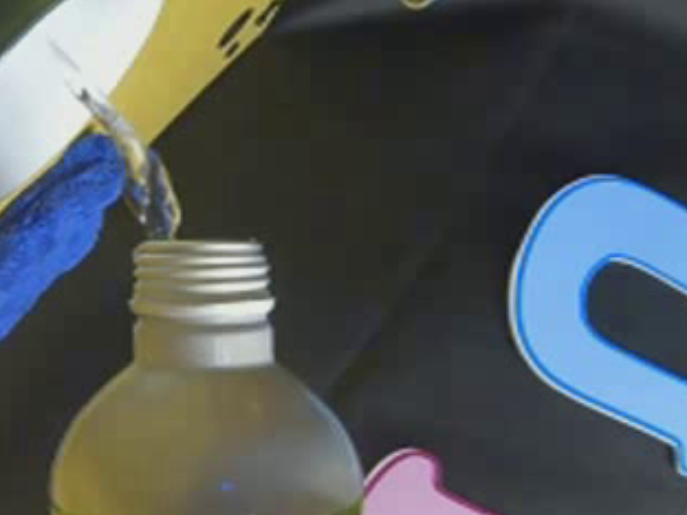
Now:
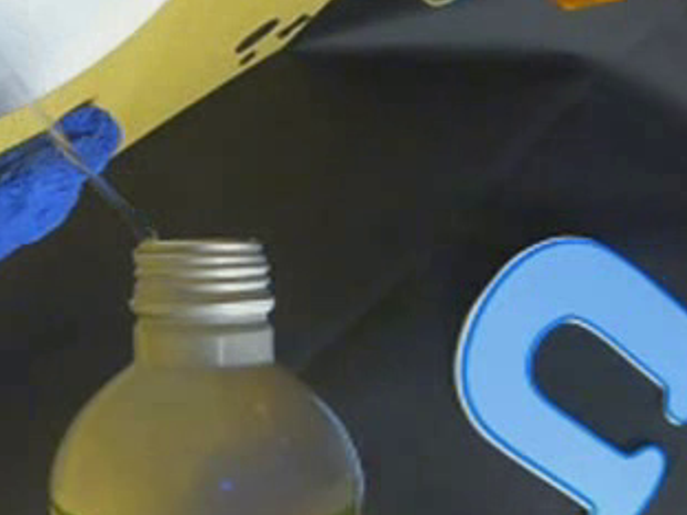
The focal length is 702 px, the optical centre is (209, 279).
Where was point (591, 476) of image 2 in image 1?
[669, 412]
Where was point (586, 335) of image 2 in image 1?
[633, 271]
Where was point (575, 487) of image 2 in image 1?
[656, 425]
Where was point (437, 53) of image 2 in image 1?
[419, 16]
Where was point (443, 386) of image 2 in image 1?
[503, 342]
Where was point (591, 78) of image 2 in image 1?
[577, 13]
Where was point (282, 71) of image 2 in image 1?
[267, 56]
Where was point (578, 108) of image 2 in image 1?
[571, 46]
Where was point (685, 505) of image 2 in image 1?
out of view
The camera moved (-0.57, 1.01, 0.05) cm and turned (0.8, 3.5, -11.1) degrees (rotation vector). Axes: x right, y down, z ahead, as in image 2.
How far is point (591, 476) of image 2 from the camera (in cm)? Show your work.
Match in image 1: (669, 412)
Lens distortion: too large to triangulate
Depth by eye: about 53.8 cm
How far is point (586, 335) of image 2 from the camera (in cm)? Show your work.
Match in image 1: (633, 271)
Lens distortion: too large to triangulate
Depth by eye: about 56.7 cm
